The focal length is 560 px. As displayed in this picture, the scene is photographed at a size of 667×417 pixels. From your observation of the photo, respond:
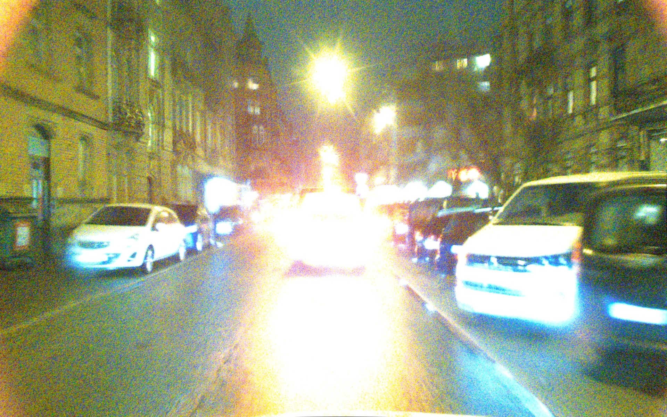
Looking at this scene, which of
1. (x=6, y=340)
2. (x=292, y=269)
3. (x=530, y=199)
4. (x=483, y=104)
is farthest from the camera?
(x=483, y=104)

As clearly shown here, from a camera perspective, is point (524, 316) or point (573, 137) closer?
point (524, 316)

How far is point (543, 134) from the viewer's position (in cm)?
2902

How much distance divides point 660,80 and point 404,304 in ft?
54.3

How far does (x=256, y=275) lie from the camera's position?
11.9m

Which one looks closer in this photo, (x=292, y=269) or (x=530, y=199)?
(x=530, y=199)

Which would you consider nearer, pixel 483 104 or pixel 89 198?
pixel 89 198

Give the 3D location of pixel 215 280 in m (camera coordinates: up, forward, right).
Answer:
(-1.46, 11.32, -2.50)

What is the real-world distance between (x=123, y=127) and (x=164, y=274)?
10.7m

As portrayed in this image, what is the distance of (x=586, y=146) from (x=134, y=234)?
2139cm

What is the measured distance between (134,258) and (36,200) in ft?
17.5

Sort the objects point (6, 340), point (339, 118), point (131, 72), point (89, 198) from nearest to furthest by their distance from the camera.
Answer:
point (6, 340) < point (89, 198) < point (131, 72) < point (339, 118)

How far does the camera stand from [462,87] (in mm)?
31016

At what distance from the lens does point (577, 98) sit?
26.9 meters

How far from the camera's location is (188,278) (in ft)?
38.2

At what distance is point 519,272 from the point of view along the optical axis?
6.81 m

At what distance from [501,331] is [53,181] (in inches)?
570

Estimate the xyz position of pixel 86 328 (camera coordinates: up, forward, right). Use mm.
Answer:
(-1467, 6995, -3148)

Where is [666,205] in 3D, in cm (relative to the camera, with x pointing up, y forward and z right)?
(0, 469, 273)

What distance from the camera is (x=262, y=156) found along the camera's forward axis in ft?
239

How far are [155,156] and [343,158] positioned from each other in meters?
14.5

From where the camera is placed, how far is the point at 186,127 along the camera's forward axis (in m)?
32.9

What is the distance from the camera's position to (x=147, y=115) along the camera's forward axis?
24.5m
